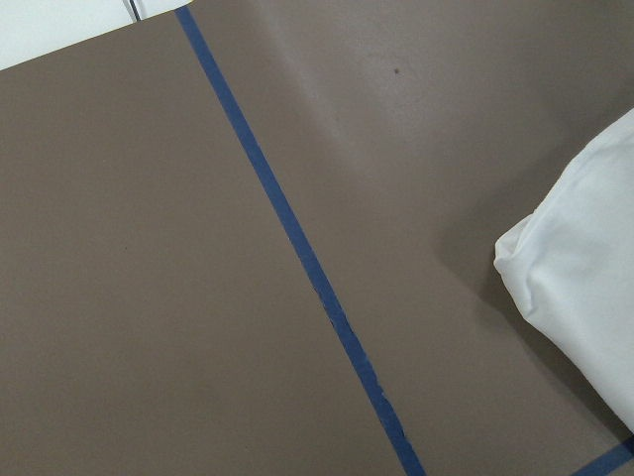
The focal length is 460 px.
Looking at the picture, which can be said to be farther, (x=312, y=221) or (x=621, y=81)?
(x=621, y=81)

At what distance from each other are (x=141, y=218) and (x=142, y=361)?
0.090 metres

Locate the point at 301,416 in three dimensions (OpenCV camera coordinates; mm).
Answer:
(-9, 103, 270)

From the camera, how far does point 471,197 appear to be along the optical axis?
0.314 meters

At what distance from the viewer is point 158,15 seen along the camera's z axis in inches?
13.51

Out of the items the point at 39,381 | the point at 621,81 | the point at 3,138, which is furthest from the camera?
the point at 621,81

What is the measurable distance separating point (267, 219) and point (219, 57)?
130mm

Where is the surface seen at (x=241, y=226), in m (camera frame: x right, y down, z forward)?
(-0.050, -0.009, 0.301)

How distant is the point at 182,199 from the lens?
0.998 feet

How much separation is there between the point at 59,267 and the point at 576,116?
36.9 centimetres

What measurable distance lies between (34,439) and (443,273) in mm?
262

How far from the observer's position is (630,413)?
10.64 inches

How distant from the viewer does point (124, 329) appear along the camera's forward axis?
0.280 m

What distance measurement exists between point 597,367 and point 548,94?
7.66 inches

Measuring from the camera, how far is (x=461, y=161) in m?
0.321

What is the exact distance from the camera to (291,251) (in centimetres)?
29.8

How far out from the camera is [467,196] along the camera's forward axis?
1.030 ft

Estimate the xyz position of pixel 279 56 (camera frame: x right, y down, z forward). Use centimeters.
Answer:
(-2.8, -13.5, 33.8)

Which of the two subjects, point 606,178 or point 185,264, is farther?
point 606,178

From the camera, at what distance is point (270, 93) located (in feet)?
1.079

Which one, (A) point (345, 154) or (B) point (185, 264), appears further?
(A) point (345, 154)

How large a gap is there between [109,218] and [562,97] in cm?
33.1

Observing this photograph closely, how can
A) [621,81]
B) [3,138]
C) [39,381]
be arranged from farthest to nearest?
[621,81] > [3,138] > [39,381]
